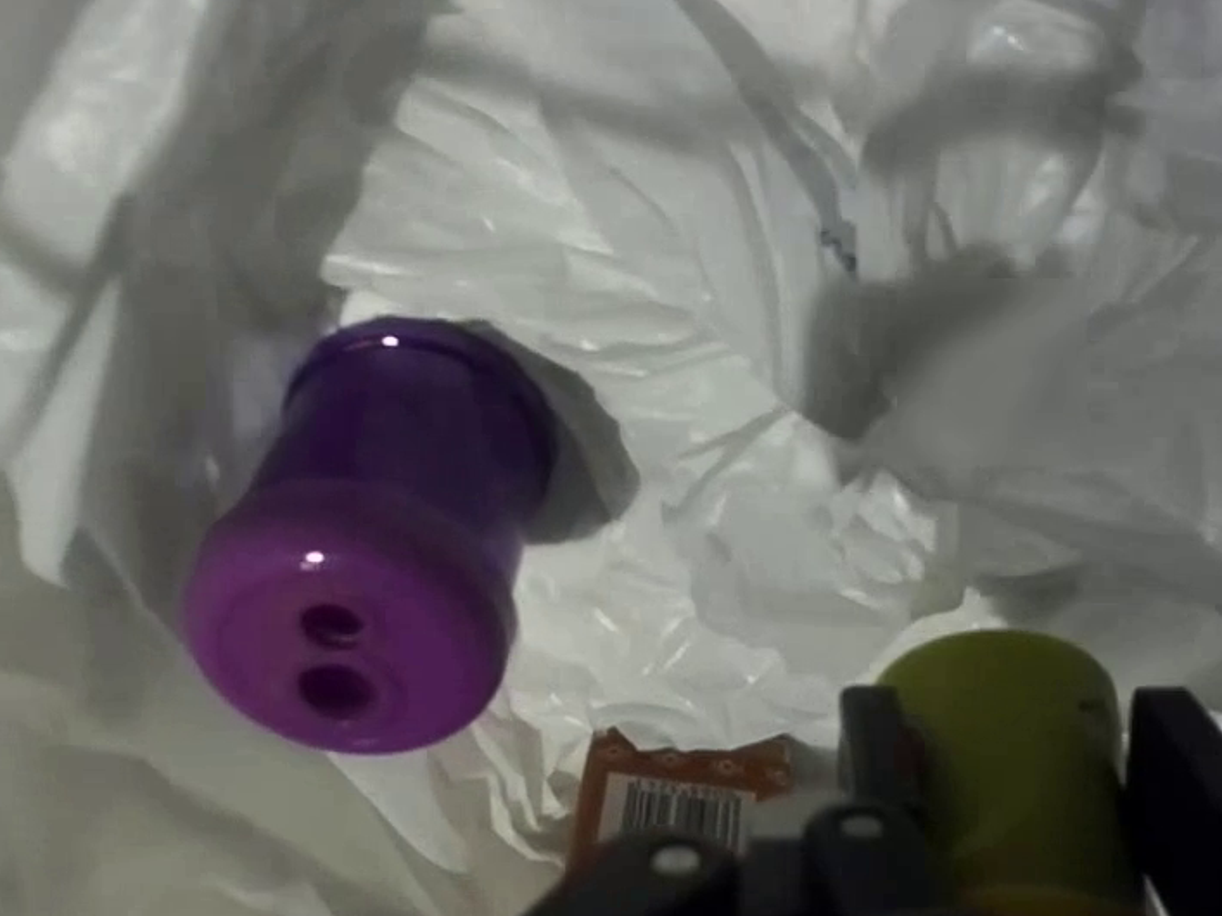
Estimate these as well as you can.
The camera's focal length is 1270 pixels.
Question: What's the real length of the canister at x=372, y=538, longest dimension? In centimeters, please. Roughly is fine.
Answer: I'd put the canister at x=372, y=538 at 7 centimeters.

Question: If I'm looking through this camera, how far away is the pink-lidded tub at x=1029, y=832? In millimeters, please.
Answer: It's roughly 150 millimeters from the lens.

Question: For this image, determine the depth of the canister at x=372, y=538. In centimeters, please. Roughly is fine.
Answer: About 17 centimeters.

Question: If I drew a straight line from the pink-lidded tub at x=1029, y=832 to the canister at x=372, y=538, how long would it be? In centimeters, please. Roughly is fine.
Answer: About 9 centimeters, straight-line.

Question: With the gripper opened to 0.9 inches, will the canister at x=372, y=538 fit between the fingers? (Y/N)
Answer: N.

